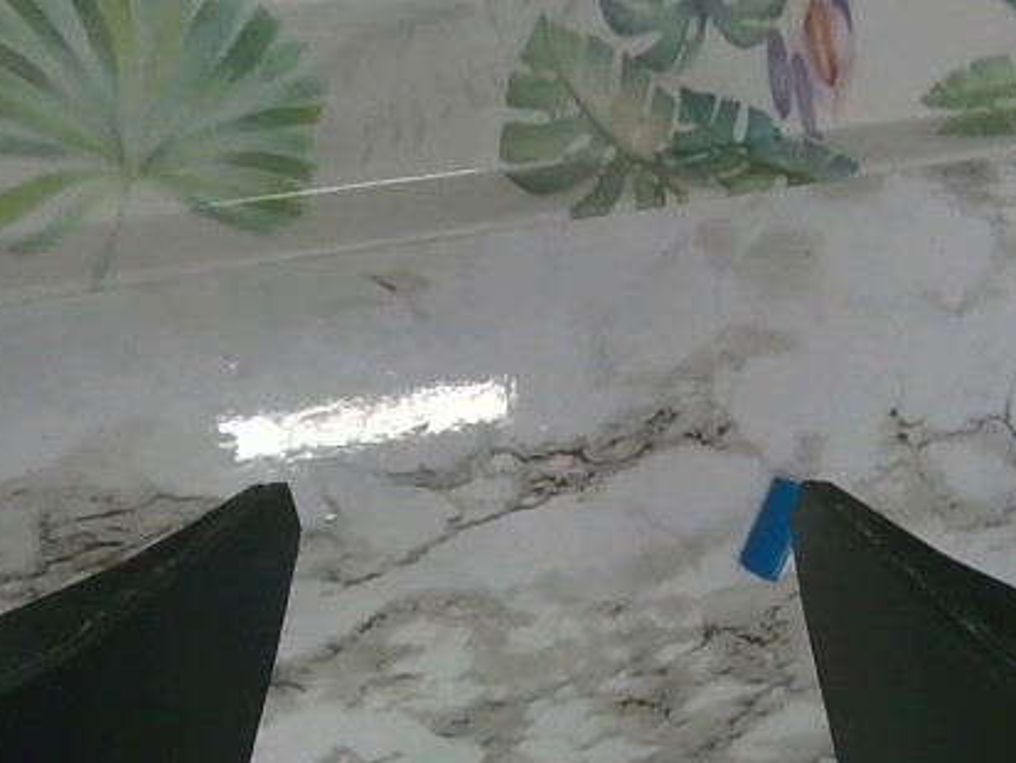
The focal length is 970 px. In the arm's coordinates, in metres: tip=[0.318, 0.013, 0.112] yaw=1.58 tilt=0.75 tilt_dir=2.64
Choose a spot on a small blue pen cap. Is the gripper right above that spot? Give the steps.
Small blue pen cap: at (766, 547)
Spot straight below the gripper: (386, 375)
Gap right in the picture ≈ 0.115 m
Gap up in the picture ≈ -0.069 m
Picture right, in the arm's axes = (cos(yaw), sin(yaw)) = (cos(1.58), sin(1.58)) = (-0.009, 1.000)
Picture up, in the arm's axes = (-sin(yaw), cos(yaw)) = (-1.000, -0.009)
Move = gap right × picture right + gap up × picture up = 0.115 × (-0.009, 1.000) + (-0.069) × (-1.000, -0.009) = (0.068, 0.116) m
Target = tip + move = (0.318, 0.013) + (0.068, 0.116) = (0.386, 0.129) m
Length of the move = √(0.068² + 0.116²) = 0.134 m
Lined up (within 0.02 m)? 0.134 ≥ 0.02, so no
